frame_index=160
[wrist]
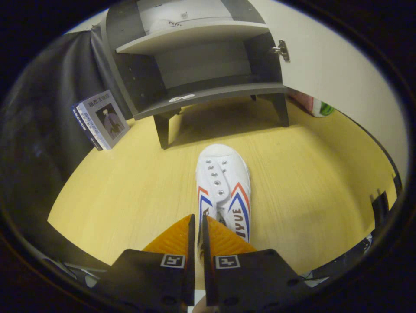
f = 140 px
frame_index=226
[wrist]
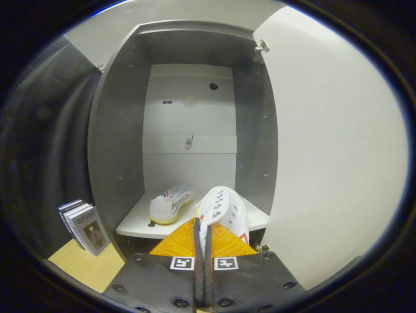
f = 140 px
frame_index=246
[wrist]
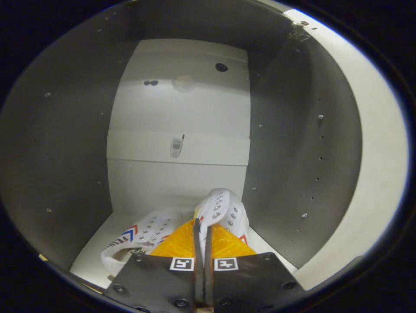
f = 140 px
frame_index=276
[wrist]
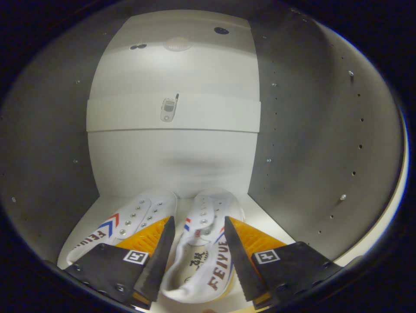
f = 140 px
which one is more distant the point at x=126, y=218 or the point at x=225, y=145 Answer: The point at x=225, y=145
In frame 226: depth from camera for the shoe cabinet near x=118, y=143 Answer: 27.0 centimetres
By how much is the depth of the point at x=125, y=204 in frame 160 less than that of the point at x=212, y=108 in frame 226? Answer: 25.3 centimetres
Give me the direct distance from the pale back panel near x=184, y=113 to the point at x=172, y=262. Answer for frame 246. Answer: 30.5 centimetres
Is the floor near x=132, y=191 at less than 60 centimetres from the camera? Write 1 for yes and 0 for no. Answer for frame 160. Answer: 1
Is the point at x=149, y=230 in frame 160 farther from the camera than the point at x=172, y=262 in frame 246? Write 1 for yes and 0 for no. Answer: 1
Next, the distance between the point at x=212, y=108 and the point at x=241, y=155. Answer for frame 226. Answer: 22.2 centimetres
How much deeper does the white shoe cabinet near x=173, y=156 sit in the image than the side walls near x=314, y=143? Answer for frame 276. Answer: 10.6 centimetres
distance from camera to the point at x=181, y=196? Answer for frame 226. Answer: 30.3 centimetres
